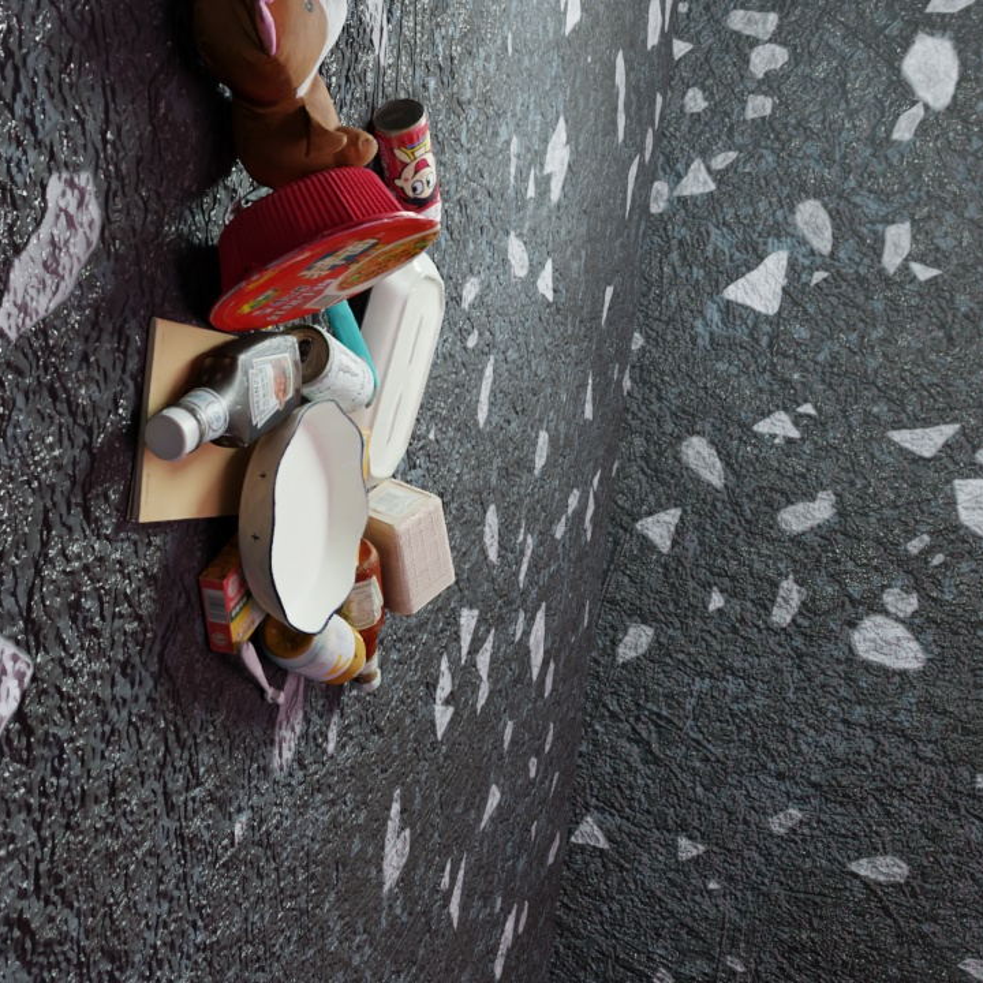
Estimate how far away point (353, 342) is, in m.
1.198
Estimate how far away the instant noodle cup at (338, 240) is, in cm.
97.4
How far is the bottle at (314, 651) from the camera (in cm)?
123.0
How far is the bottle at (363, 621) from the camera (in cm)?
134.1
